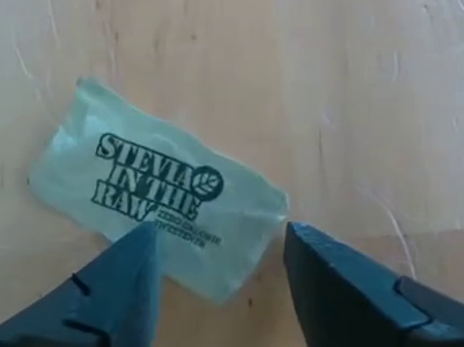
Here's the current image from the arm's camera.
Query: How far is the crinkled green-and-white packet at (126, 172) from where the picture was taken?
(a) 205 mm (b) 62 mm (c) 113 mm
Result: c
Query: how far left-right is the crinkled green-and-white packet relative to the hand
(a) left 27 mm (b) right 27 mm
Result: a
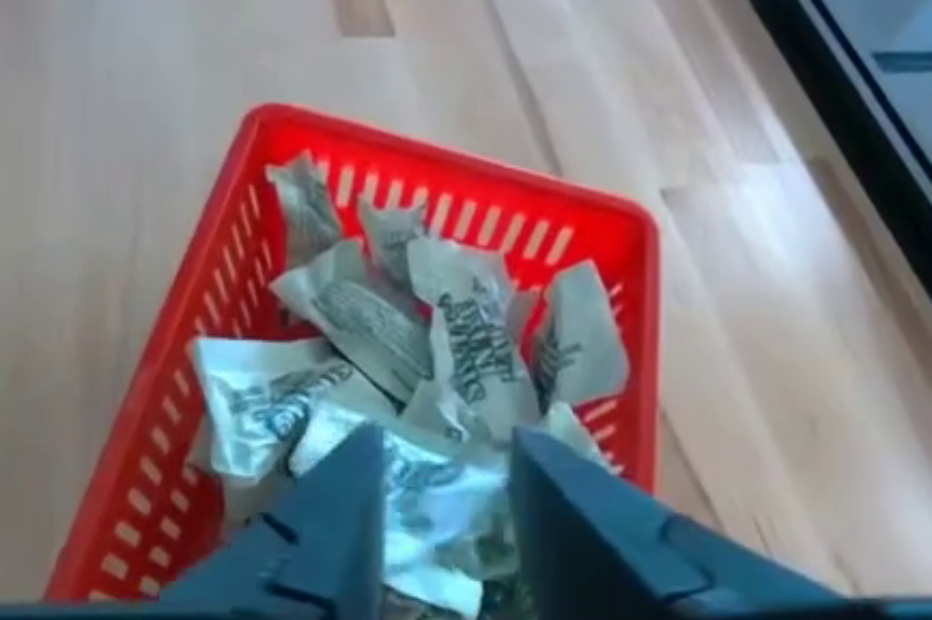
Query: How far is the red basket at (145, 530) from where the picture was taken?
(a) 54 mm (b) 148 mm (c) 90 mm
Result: b
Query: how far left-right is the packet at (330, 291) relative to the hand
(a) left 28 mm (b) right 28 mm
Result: a
